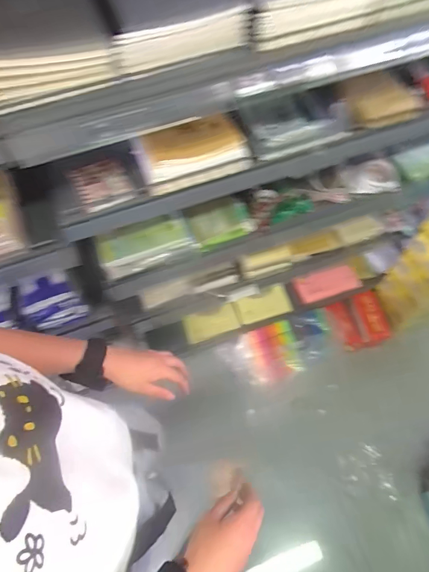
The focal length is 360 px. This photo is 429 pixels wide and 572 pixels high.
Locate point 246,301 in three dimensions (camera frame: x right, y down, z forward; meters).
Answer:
(0.121, 0.061, 1.383)

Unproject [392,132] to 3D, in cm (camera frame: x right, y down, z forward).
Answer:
(36.8, -31.7, 74.9)

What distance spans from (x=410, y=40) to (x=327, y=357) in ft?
3.25

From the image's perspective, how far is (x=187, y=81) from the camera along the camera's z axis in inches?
20.15

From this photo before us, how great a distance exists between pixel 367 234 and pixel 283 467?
0.84 metres

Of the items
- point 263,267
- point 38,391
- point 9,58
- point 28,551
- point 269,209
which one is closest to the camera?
point 28,551

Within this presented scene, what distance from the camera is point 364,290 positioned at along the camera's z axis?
1434mm

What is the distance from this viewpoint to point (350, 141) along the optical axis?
72.7 cm

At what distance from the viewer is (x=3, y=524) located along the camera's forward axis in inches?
9.23

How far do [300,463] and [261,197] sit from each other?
3.066 ft

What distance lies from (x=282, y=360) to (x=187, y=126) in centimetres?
87.6

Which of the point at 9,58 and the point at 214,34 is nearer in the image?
the point at 9,58

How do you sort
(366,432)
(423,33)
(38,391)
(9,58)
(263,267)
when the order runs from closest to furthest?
(38,391) < (9,58) < (423,33) < (263,267) < (366,432)

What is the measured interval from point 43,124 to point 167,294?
2.201 feet

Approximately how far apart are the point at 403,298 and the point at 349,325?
21.2cm

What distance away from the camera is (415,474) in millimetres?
1242

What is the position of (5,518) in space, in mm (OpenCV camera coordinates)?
(-136, 152, 237)

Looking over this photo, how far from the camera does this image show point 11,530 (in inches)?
9.38

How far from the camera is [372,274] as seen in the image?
1.45 metres

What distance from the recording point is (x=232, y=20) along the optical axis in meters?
0.49

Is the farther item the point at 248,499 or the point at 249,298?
the point at 249,298

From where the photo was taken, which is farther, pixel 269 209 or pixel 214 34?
pixel 269 209

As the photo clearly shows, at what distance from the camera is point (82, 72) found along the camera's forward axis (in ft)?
1.55
